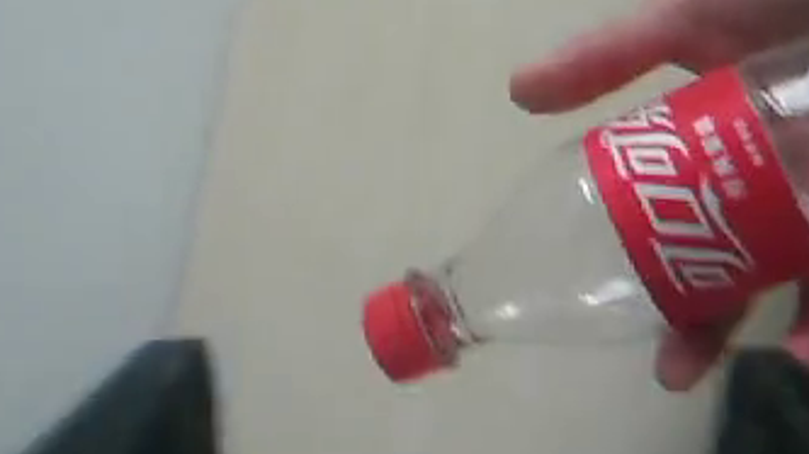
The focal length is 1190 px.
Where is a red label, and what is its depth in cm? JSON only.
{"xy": [710, 224], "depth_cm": 25.2}
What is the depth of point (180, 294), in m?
0.595
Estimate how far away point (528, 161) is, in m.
0.510
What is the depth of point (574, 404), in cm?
46.9
